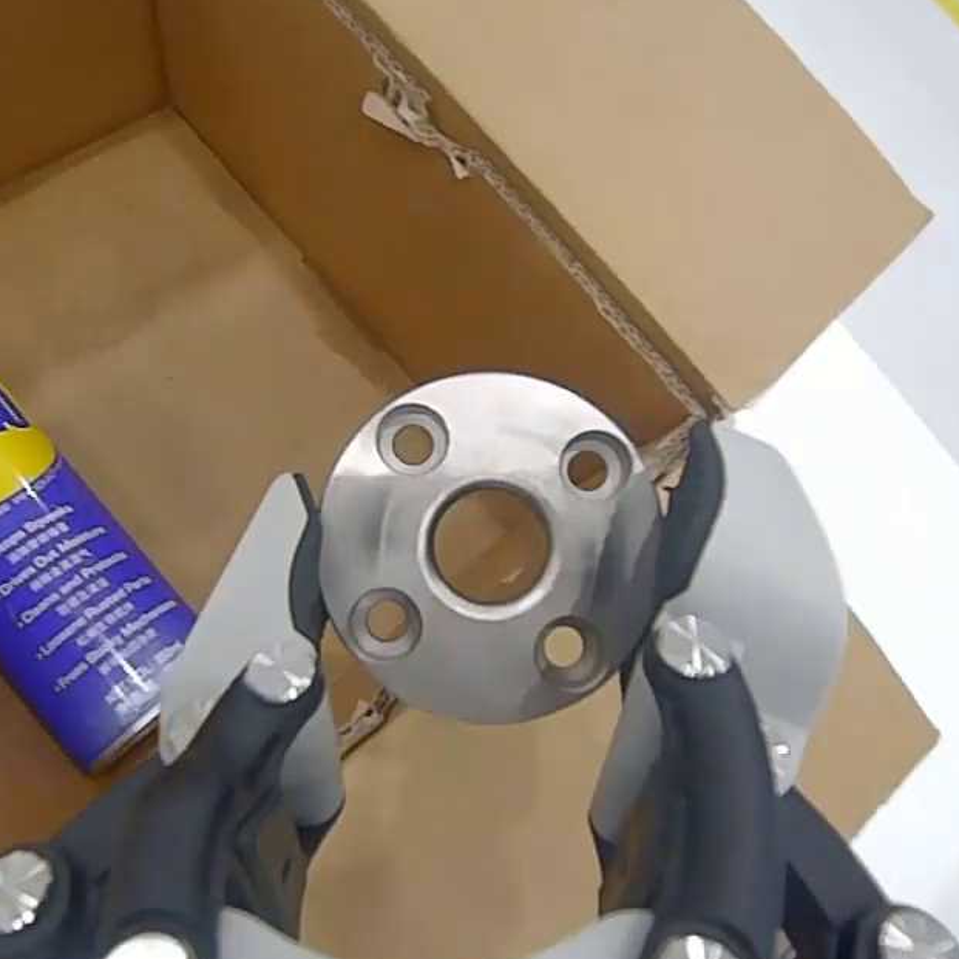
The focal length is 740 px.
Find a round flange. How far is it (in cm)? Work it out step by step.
Location: (464, 650)
Edges: (484, 721), (494, 373)
Apparent size = √((494 - 484)² + (721 - 373)²) = 348 px
Actual size ≈ 5.6 cm
Distance from the camera = focal length × actual size / apparent size = 740 × 5.6 / 348 = 11.9 cm
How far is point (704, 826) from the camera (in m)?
0.068
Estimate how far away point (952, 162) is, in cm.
157.5
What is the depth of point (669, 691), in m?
0.079
